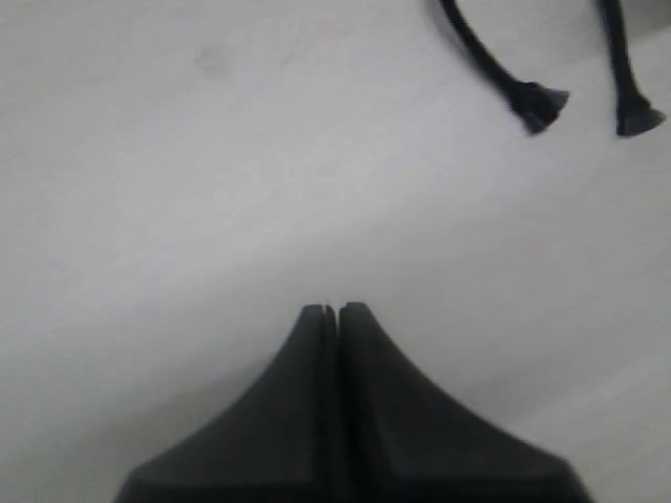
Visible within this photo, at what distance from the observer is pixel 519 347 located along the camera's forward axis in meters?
0.254

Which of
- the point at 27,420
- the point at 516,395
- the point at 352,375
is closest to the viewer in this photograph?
the point at 352,375

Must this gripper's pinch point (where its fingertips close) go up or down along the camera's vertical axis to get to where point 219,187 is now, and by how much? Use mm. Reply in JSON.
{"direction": "up", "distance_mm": 51}

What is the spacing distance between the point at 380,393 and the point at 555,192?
0.702 ft

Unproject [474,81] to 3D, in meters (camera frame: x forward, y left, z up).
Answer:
(0.256, -0.070, 0.073)

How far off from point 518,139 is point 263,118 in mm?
126

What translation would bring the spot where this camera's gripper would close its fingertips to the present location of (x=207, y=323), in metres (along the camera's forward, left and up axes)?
(0.116, 0.059, -0.011)

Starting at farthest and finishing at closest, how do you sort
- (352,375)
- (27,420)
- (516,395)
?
(516,395), (27,420), (352,375)

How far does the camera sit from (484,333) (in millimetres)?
252

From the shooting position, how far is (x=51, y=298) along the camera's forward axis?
0.748 feet

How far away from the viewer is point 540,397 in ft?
0.832

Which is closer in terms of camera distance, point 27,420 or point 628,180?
point 27,420

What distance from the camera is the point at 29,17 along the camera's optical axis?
0.232m

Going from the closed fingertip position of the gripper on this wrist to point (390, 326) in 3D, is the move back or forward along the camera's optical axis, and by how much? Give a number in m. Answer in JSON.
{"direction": "forward", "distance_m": 0.127}

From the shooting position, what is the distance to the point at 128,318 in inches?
9.12

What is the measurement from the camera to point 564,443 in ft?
0.833

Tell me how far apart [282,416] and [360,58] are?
210 millimetres

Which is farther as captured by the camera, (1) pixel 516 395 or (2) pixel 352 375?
(1) pixel 516 395

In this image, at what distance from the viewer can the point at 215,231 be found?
23.8cm

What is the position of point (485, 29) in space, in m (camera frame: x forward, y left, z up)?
(0.258, -0.076, 0.098)

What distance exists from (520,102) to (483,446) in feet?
0.754

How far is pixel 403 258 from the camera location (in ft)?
0.815

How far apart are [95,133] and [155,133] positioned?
26mm

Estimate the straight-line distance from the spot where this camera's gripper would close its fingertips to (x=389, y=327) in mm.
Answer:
130

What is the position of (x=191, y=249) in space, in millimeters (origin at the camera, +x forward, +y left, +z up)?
(236, 65, -10)

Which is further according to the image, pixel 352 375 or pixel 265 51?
pixel 265 51

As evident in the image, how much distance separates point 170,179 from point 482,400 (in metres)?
0.181
